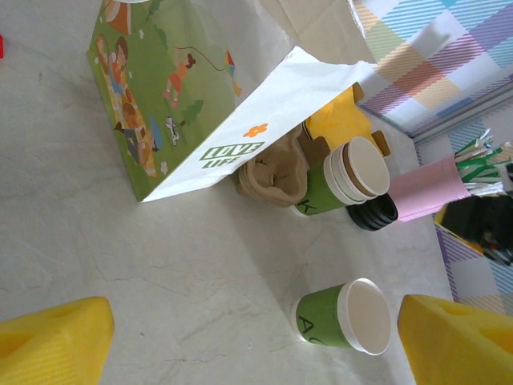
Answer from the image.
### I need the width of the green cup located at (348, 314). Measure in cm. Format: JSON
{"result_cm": 8.0}

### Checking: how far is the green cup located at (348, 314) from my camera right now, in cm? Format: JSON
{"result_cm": 35.6}

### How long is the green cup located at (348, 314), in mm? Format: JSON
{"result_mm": 123}

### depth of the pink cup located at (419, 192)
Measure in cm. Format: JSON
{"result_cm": 65.6}

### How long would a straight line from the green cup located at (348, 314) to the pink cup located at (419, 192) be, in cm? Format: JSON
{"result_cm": 41.0}

